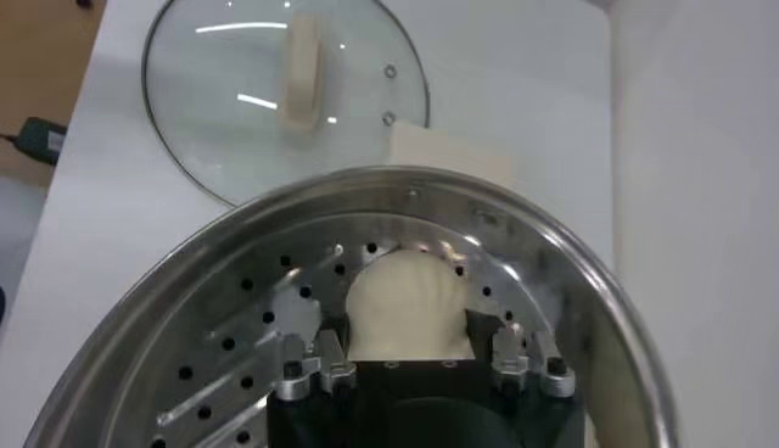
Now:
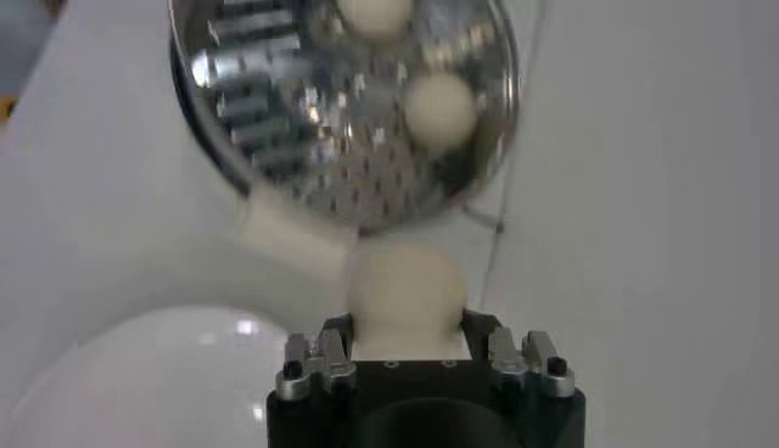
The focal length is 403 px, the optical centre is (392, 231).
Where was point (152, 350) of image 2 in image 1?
out of view
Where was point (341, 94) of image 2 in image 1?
out of view
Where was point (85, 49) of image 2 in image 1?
[32, 404]
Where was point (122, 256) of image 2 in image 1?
out of view
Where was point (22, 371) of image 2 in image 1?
out of view
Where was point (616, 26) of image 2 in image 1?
[755, 151]
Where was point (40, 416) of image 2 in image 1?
out of view
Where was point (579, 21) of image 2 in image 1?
[682, 132]
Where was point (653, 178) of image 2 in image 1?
out of view
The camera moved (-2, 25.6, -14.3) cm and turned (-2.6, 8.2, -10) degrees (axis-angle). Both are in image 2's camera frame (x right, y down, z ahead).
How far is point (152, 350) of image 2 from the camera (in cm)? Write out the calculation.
Same point in image 1: out of view, so can't triangulate
Depth ≈ 40.5 cm
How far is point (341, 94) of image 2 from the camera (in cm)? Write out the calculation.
Same point in image 1: out of view, so can't triangulate
Depth ≈ 37.4 cm
